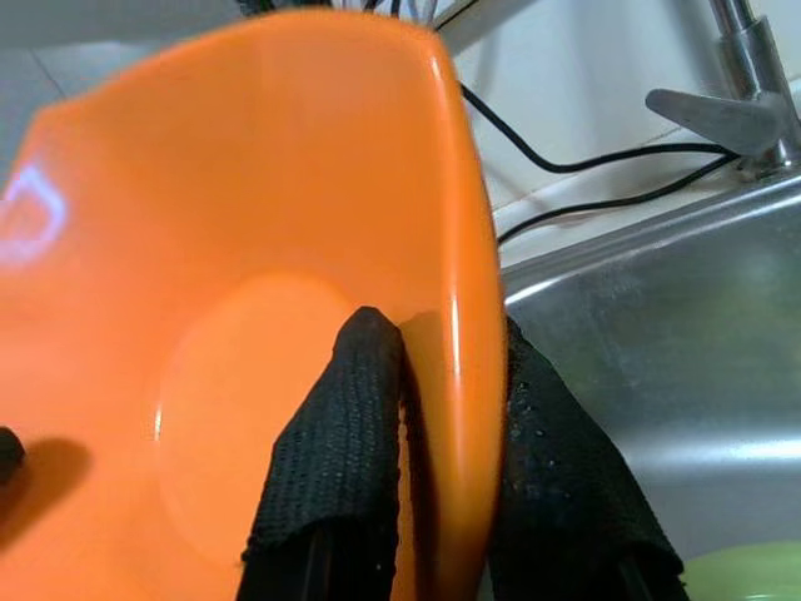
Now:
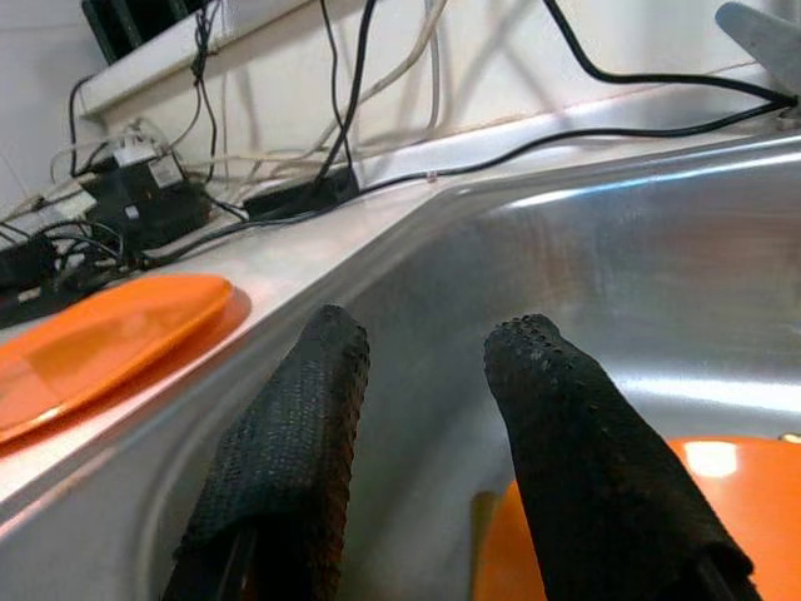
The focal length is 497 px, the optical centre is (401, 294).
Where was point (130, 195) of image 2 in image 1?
hidden
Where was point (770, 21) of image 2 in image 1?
[699, 100]
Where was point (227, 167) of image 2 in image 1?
hidden
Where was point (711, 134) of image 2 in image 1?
[677, 195]
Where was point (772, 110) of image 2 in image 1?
[724, 164]
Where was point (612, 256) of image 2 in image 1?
[614, 330]
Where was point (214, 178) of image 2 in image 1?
hidden
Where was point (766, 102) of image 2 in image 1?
[717, 156]
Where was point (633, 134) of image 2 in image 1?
[604, 206]
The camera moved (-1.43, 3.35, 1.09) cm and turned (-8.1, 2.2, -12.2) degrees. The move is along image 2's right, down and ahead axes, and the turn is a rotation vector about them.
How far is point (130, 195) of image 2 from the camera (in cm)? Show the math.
In image 1: hidden, so can't triangulate
Depth ≈ 64.9 cm
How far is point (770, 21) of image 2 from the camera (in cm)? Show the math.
In image 1: (699, 100)
Lens distortion: small
With the camera's turn undone = (699, 100) rotated by (8.1, -2.2, 12.2) degrees = (733, 90)
Disparity in y = 90 - 21 = 69 px
Pixels from centre = 90 - 294 = -204 px
Depth = (focal length * move down - pixels from centre * move ahead) / disparity = (497 * 3.35 - (-204) * 1.09) / 69 = (1664.95 - (-222.36)) / 69 = 1887.31 / 69 = 27.4 cm
